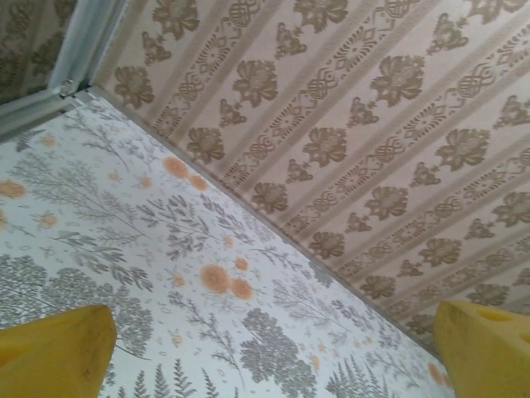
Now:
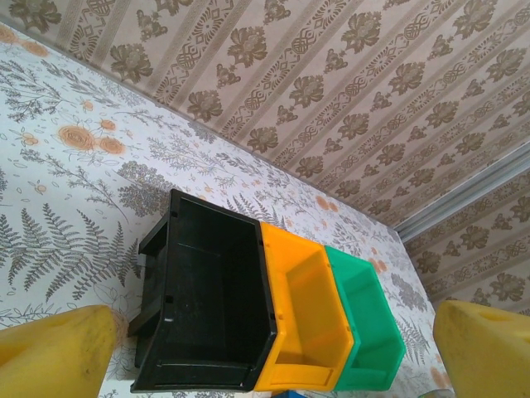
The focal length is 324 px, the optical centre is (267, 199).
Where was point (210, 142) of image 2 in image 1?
[327, 286]
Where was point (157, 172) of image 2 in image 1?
[277, 324]
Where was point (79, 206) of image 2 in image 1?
[205, 364]
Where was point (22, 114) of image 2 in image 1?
[177, 252]
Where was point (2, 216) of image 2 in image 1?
[141, 373]
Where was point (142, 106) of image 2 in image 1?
[271, 242]
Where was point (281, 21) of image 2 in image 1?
[429, 187]
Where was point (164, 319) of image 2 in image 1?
out of view
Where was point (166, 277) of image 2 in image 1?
out of view
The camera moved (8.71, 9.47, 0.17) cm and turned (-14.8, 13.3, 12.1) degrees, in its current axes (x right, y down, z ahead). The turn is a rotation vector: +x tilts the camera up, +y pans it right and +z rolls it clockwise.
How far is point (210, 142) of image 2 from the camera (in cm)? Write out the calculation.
Match in image 1: (327, 286)
Lens distortion: small
Corrected for the turn = (327, 286) rotated by (14.8, -13.3, -12.1) degrees = (258, 194)
Shift in y = 194 − 142 = 52 px
Pixels from centre = 194 − 199 = -5 px
Depth = (focal length × move down − pixels from centre × move ahead) / shift = (324 × 9.47 − (-5) × 0.17) / 52 = (3068.28 − (-0.85)) / 52 = 3069.13 / 52 = 59.0 cm
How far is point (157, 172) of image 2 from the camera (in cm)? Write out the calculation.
Match in image 1: (277, 324)
Lens distortion: small
Corrected for the turn = (277, 324) rotated by (14.8, -13.3, -12.1) degrees = (219, 239)
Shift in y = 239 − 172 = 67 px
Pixels from centre = 239 − 199 = 40 px
Depth = (focal length × move down − pixels from centre × move ahead) / shift = (324 × 9.47 − 40 × 0.17) / 67 = (3068.28 − 6.8) / 67 = 3061.48 / 67 = 45.7 cm
